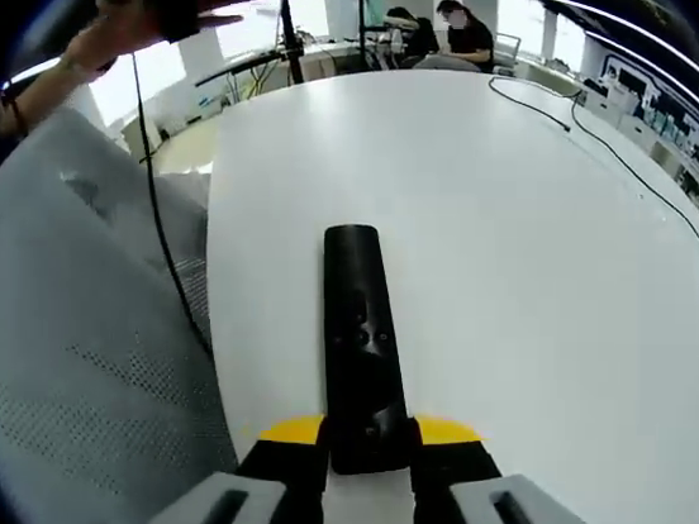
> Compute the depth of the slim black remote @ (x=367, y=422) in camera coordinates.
From where the picture was taken, the slim black remote @ (x=367, y=422) is about 4.4 inches away.
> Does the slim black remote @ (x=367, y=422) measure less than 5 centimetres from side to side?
yes
